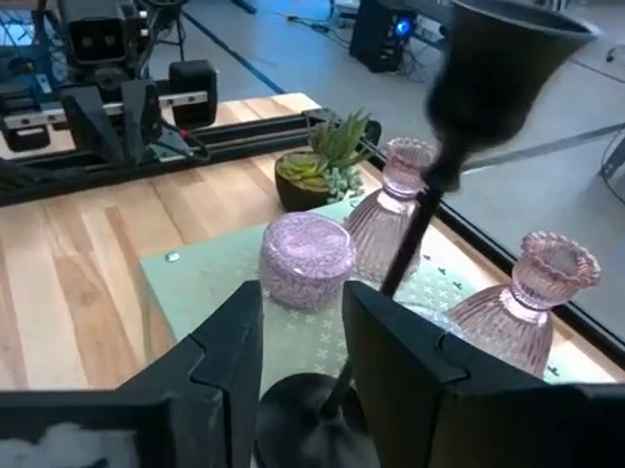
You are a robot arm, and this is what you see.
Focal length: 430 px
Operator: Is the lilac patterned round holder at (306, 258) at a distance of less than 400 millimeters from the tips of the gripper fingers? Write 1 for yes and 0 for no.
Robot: 1
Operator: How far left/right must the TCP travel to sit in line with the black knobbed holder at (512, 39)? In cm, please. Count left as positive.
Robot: -4.8
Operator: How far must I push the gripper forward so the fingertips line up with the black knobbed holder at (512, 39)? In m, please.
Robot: 0.016
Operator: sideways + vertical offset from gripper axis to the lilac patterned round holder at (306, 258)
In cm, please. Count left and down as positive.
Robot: (-1.1, 5.2)
